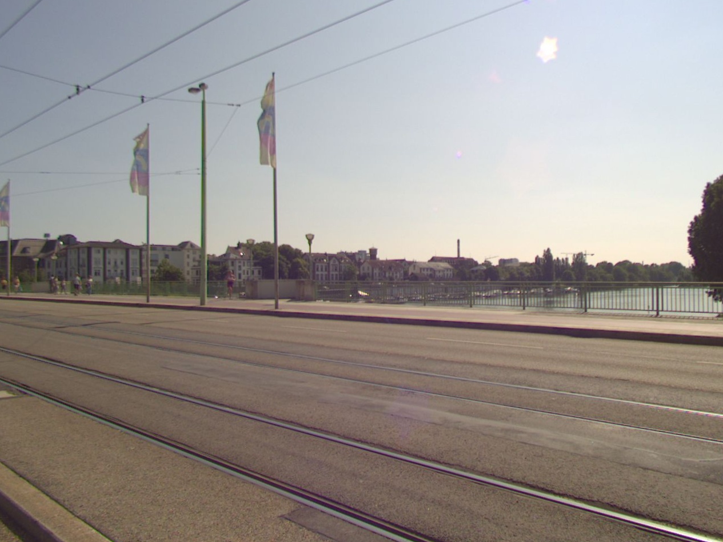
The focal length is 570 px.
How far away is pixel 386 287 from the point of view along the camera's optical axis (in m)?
26.4

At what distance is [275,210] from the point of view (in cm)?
2466

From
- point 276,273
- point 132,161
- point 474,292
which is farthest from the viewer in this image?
point 132,161

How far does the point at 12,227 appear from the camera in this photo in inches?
2051

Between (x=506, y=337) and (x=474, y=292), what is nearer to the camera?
(x=506, y=337)

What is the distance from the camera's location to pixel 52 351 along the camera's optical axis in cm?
1174

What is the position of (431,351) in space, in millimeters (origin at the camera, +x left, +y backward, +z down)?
(-1404, -11279, 1562)

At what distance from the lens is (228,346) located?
12.0 meters

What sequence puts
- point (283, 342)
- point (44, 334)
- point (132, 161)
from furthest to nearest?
point (132, 161) > point (44, 334) > point (283, 342)

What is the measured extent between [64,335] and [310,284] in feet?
51.8

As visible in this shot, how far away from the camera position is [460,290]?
23566 mm

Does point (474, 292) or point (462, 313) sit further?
point (474, 292)

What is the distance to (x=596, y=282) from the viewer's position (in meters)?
19.3

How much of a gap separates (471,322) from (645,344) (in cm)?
550

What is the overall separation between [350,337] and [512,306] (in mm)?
9587

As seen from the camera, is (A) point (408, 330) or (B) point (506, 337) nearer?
(B) point (506, 337)

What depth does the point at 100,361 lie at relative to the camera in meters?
9.94

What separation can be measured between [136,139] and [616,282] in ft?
86.9

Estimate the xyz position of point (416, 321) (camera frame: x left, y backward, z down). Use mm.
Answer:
(-1805, -18241, 1567)

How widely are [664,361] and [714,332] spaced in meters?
4.60

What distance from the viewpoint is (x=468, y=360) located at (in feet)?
32.5

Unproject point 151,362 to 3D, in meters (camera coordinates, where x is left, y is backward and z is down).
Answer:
(3.44, -9.68, 1.46)

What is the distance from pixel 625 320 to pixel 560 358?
25.8 ft
